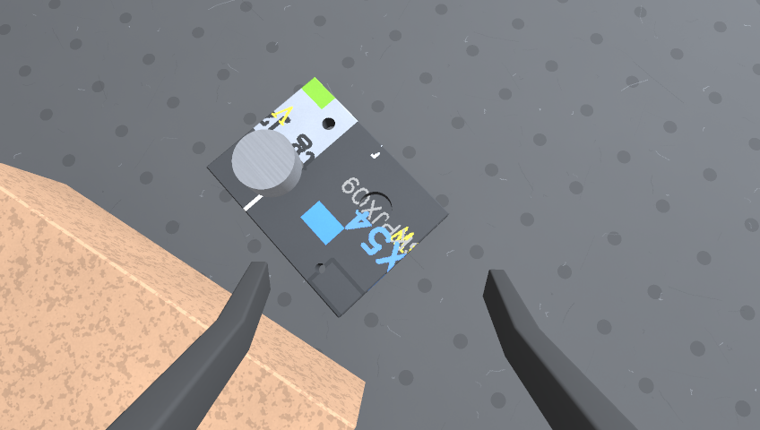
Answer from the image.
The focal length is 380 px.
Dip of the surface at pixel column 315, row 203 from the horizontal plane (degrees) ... 0 degrees
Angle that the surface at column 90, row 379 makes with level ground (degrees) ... 0 degrees
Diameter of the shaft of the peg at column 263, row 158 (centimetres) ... 3 centimetres
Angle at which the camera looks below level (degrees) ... 79 degrees
